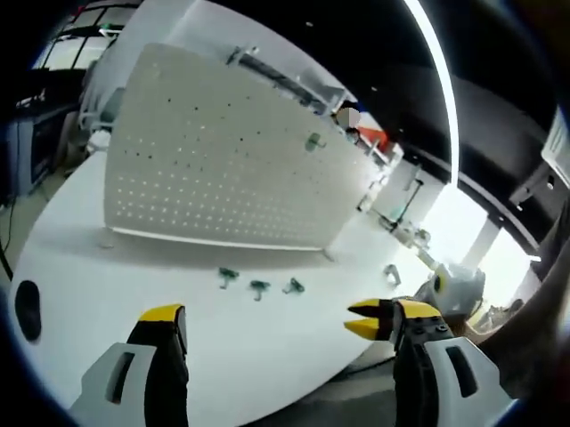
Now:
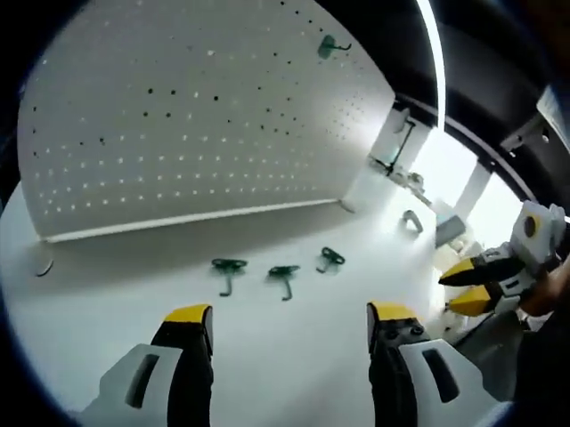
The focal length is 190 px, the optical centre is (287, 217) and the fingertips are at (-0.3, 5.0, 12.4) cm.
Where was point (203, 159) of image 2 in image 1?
[218, 199]
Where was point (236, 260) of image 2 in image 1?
[233, 271]
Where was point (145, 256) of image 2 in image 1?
[177, 255]
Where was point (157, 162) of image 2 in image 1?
[191, 195]
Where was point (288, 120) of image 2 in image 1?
[281, 188]
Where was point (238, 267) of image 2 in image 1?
[233, 276]
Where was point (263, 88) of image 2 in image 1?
[269, 163]
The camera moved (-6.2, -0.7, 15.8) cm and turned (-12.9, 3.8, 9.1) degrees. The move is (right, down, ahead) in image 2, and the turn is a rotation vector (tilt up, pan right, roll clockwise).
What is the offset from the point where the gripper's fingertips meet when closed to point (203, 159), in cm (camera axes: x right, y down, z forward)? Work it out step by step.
Match in image 1: (218, 199)
Lens distortion: too large to triangulate
Depth by eye ≈ 21.5 cm
Right of the camera ≈ -10.6 cm
Down from the camera ≈ -7.3 cm
From the fingertips = (right, down, depth) − fingertips = (-10.6, -7.3, 21.5) − (-0.3, 5.0, 12.4) = (-10.3, -12.3, 9.1) cm
Between the fingers? no
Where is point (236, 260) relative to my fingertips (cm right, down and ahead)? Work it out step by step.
Match in image 1: (233, 271)
Lens distortion: too large to triangulate
Depth by eye ≈ 22.0 cm
Right of the camera ≈ -6.2 cm
Down from the camera ≈ 5.2 cm
From the fingertips = (right, down, depth) − fingertips = (-6.2, 5.2, 22.0) − (-0.3, 5.0, 12.4) = (-5.9, 0.2, 9.6) cm
Between the fingers? no
